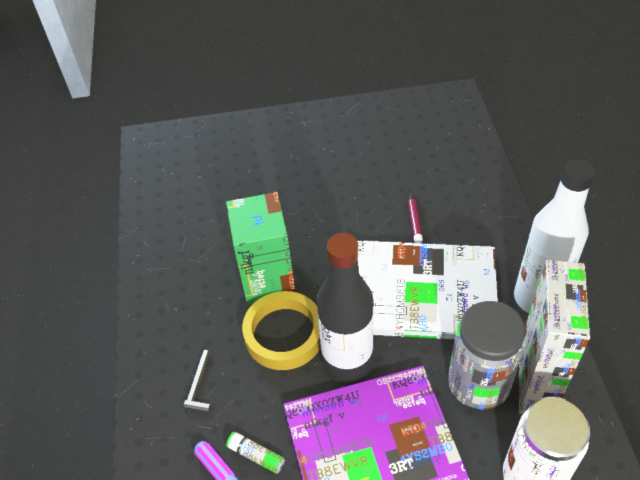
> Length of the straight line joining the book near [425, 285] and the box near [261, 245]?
22 centimeters
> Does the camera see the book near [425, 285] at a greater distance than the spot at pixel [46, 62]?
nope
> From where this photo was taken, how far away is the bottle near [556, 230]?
81 centimeters
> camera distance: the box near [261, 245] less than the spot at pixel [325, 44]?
yep
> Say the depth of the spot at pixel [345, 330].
78 centimeters
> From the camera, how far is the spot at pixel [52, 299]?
174 centimeters
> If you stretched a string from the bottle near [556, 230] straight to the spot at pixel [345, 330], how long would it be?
25 centimeters
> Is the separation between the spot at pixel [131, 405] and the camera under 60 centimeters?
nope
